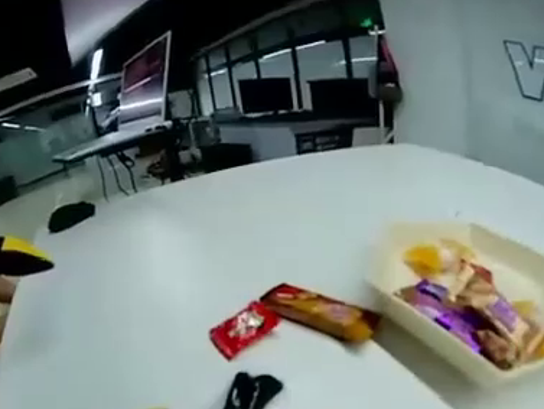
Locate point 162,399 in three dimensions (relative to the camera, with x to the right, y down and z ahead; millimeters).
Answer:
(-62, 112, 141)

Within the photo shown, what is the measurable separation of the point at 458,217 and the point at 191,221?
391 millimetres

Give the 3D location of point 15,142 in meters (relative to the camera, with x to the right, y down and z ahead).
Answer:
(-4.392, -1.449, 3.913)

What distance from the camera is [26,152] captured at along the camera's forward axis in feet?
13.41

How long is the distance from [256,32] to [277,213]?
4.61m

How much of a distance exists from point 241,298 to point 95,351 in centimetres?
12.5

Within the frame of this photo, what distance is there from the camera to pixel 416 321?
0.16 m

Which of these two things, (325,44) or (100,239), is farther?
(325,44)

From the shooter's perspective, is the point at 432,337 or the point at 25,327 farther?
the point at 25,327

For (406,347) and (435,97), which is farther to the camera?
(435,97)

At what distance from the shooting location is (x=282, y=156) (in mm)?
2319

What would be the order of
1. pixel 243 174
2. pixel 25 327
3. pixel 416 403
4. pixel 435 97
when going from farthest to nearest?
pixel 435 97
pixel 243 174
pixel 25 327
pixel 416 403

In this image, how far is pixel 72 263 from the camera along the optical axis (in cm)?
31.4

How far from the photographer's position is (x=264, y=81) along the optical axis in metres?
2.66

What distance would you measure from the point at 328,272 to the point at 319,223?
11.6 centimetres

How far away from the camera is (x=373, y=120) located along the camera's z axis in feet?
8.31

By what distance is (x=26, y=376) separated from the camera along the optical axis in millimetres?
142

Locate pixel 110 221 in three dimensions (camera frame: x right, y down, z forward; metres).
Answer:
(-0.260, 0.019, 0.442)

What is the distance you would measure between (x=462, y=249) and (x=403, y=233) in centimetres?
6.4

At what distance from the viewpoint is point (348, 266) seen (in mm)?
279

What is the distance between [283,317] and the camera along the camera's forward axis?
0.21 meters

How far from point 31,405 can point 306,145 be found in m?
2.23

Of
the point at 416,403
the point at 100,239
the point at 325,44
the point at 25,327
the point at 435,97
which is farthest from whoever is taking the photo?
the point at 325,44
